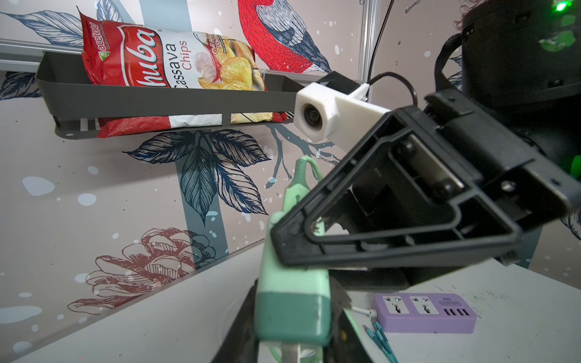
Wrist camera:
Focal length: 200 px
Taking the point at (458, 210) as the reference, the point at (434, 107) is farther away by 3cm.
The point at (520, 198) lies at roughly 8cm from the camera.
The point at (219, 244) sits 55cm from the camera.
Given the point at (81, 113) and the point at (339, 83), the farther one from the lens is the point at (81, 113).
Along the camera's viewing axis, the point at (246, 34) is 49cm out.
